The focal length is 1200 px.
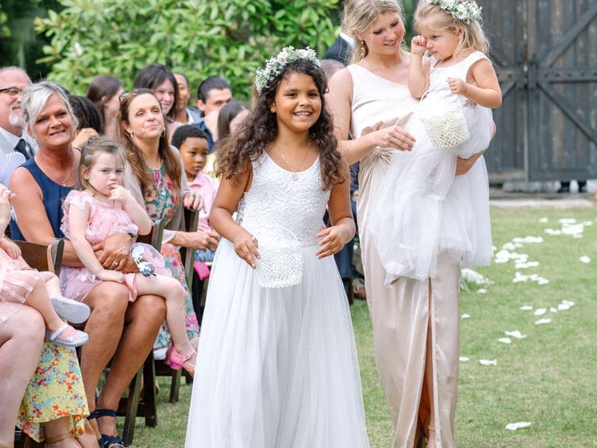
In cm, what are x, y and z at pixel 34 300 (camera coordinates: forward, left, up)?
(484, 107, -31)

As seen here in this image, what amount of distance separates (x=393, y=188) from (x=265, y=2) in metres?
8.02

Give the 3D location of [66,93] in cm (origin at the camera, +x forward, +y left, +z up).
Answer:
(590, 115, 65)

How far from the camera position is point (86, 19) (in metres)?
12.5

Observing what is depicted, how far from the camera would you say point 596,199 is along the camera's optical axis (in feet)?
53.2

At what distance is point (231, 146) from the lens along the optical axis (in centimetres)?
465

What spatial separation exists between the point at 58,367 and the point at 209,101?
4662 mm

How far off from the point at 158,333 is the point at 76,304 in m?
0.85

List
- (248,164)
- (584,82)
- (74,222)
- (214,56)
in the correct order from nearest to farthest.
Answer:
(248,164) → (74,222) → (214,56) → (584,82)

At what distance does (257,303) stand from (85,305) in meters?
0.96

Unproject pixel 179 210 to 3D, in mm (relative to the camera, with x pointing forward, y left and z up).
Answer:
(6690, 669, 76)

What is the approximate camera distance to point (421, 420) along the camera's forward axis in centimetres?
528

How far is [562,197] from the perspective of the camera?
1665cm

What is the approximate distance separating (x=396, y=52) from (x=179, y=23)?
7520mm

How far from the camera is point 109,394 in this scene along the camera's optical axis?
5.50 metres

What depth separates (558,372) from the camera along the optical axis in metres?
6.93

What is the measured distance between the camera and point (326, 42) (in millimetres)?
13190

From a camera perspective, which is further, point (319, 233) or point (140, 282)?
point (140, 282)

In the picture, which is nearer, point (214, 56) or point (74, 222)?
point (74, 222)

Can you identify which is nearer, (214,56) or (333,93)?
(333,93)

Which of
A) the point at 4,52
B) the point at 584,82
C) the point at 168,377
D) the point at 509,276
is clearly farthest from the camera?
the point at 4,52

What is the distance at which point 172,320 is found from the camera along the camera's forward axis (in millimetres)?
5880

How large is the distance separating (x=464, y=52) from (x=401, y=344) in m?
1.27
